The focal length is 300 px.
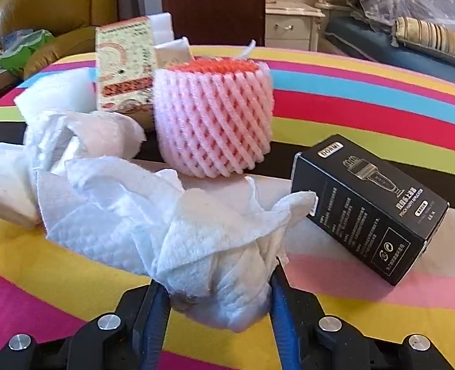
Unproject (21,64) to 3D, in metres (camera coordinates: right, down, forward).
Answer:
(-0.878, -0.525, 0.997)

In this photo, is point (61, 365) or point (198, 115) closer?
point (61, 365)

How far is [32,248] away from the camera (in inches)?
6.34

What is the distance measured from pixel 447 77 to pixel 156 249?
110.6 centimetres

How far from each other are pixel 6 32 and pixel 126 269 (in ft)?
6.12

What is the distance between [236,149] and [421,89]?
1.062 feet

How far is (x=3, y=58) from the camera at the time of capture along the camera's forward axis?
0.94 m

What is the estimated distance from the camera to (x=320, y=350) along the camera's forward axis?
0.225ft

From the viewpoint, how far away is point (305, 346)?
6.9 centimetres

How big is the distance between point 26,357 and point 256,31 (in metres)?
0.81

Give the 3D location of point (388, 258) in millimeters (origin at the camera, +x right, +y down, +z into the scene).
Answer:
(81, 36, 132)

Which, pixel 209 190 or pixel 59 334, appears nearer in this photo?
pixel 59 334

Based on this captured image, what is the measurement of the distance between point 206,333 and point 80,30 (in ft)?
4.63

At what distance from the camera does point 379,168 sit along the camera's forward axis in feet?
0.49

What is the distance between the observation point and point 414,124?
0.862ft

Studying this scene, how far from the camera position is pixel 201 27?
70.6cm

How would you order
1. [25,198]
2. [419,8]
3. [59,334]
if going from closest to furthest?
1. [59,334]
2. [25,198]
3. [419,8]

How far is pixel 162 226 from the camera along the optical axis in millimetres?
96

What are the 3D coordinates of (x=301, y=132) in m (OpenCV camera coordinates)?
(0.063, -0.044, 0.247)

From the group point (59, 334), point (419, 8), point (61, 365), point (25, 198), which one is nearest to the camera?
point (61, 365)

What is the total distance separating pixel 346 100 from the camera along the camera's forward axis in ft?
0.97

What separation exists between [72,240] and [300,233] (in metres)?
0.12

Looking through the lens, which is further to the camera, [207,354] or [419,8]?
[419,8]
